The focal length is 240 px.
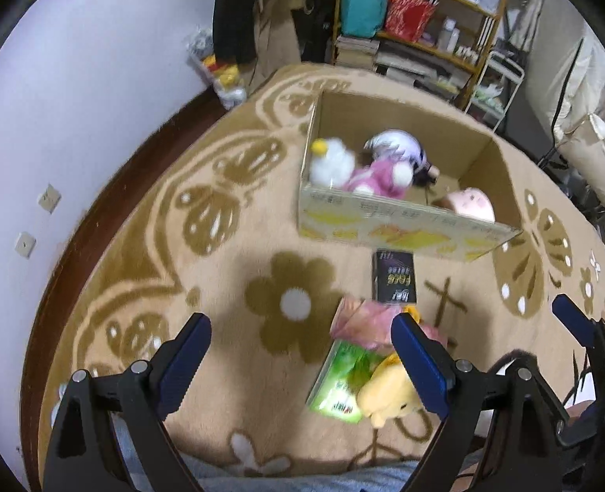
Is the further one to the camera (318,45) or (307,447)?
(318,45)

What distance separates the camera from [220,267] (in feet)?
0.871

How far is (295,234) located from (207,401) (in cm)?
21.6

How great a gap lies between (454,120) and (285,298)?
0.294m

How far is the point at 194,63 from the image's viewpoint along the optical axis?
83.2cm

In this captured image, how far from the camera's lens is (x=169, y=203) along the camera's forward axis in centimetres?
30.6

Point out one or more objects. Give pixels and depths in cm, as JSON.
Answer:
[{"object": "yellow dog plush", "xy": [387, 397], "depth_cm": 14.9}, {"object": "black packet", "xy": [394, 275], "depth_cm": 24.9}, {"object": "pink round plush", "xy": [474, 201], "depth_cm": 22.4}, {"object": "green packet", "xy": [340, 385], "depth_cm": 18.8}, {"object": "pink packet", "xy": [367, 323], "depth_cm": 21.8}, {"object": "cardboard box", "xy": [402, 224], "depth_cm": 21.2}]

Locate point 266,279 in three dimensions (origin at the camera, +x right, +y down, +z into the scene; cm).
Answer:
(-4.0, 3.7, 26.1)

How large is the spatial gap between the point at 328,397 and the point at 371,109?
1.003ft

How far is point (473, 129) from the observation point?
224 millimetres

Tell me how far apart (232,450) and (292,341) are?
0.146 meters

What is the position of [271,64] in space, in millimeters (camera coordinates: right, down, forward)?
(-145, -857, 899)

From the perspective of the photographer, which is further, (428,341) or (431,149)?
(431,149)

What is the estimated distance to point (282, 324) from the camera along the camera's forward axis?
240 mm

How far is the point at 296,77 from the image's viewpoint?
18.84 inches

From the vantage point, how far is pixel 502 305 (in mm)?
250

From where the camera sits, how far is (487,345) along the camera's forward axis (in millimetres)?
229

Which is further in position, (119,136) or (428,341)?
(119,136)
